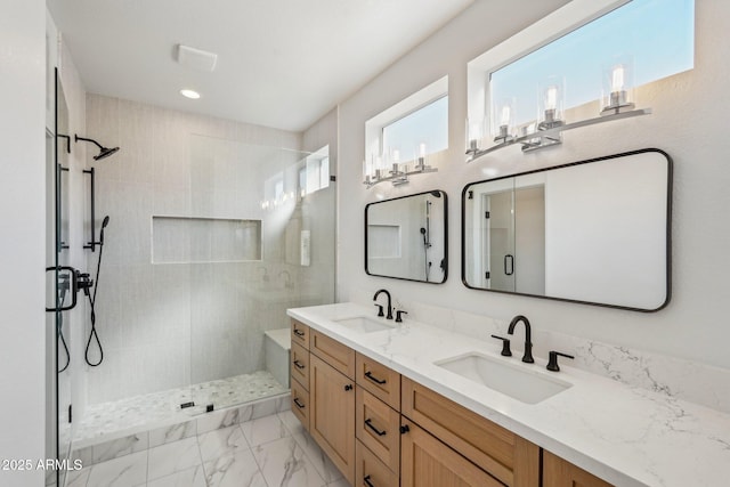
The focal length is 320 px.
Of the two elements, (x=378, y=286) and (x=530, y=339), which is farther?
(x=378, y=286)

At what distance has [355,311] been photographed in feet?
7.92

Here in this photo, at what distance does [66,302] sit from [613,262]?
2.64m

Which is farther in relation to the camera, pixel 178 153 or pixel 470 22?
pixel 178 153

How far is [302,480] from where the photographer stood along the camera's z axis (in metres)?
1.90

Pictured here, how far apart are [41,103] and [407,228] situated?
1803 mm

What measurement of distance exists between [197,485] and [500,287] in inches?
80.2

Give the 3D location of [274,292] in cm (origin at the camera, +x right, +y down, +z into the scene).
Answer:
(-83, 45, 298)

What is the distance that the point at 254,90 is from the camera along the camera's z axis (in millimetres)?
2680

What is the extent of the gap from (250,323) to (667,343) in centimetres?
286

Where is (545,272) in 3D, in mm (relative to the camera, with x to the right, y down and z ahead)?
(796, 126, 1431)

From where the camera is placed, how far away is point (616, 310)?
3.96ft

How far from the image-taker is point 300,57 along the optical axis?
87.4 inches

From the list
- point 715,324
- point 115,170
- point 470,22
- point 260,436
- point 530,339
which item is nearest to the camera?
point 715,324

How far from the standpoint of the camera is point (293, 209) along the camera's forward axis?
3059 mm

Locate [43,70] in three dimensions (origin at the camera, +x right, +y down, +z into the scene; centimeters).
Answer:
(-94, -51, 95)

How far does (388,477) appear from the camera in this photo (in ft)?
4.70

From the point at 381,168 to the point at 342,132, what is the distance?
822mm

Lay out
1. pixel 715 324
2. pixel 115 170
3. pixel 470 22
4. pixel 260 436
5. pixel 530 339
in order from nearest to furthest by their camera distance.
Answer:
pixel 715 324 → pixel 530 339 → pixel 470 22 → pixel 260 436 → pixel 115 170

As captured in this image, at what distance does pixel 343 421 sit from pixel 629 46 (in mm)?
2160

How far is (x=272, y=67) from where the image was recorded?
2346mm

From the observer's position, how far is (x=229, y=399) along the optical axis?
8.80ft

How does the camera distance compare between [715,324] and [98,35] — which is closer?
[715,324]
